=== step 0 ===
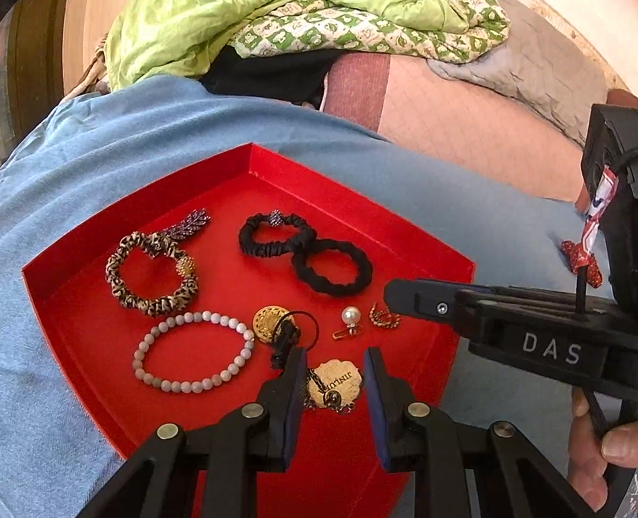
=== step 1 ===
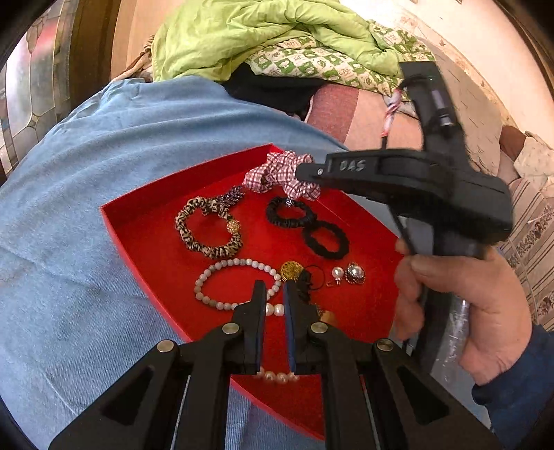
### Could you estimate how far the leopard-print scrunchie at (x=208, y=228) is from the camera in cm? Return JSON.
{"estimate_cm": 19.2}

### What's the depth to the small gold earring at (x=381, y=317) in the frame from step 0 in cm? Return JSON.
{"estimate_cm": 18.5}

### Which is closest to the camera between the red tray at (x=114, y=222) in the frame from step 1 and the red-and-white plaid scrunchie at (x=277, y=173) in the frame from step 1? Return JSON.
{"estimate": "red tray"}

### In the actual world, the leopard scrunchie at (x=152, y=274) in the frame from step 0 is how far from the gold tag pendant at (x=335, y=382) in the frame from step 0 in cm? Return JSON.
{"estimate_cm": 13.8}

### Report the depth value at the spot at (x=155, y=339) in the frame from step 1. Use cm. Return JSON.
{"estimate_cm": 11.8}

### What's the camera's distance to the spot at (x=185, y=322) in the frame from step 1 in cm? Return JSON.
{"estimate_cm": 13.3}

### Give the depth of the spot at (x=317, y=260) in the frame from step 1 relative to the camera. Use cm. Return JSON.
{"estimate_cm": 21.3}

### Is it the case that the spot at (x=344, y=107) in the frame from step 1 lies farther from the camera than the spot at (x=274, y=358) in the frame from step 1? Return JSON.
{"estimate": true}

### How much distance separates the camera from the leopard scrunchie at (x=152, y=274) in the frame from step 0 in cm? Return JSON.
{"estimate_cm": 16.6}

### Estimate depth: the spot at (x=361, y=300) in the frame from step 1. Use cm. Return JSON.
{"estimate_cm": 19.7}

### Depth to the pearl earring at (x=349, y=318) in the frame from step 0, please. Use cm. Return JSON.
{"estimate_cm": 17.1}

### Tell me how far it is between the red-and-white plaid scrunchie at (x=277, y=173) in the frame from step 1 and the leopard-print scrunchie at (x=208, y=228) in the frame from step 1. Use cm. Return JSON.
{"estimate_cm": 9.4}

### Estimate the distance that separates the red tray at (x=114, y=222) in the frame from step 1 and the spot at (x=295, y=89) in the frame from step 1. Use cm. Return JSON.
{"estimate_cm": 52.9}

